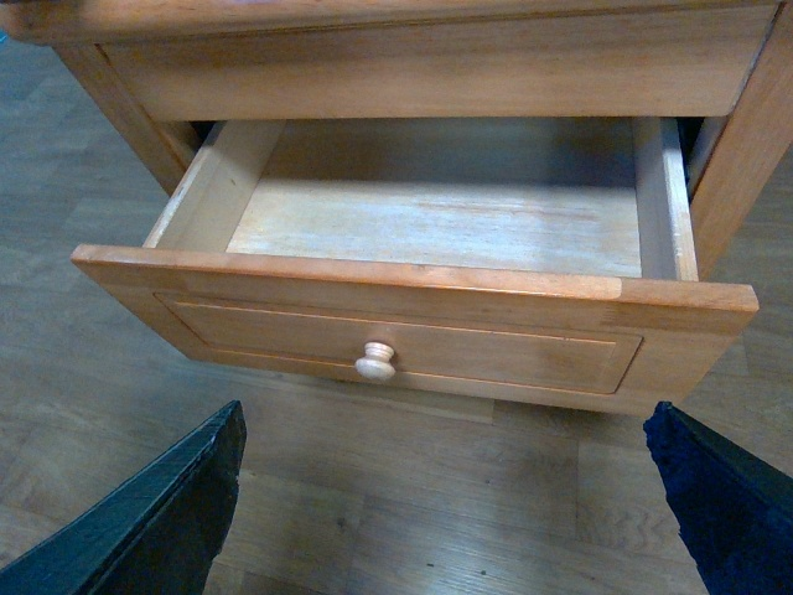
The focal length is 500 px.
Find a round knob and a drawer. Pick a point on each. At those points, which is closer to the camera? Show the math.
Round knob: at (374, 360), depth ≈ 29.8 cm
Drawer: at (409, 279), depth ≈ 24.5 cm
Comparison: 24.5 < 29.8
Answer: drawer
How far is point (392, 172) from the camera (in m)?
0.440
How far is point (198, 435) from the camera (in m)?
0.085
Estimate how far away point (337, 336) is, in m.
0.309
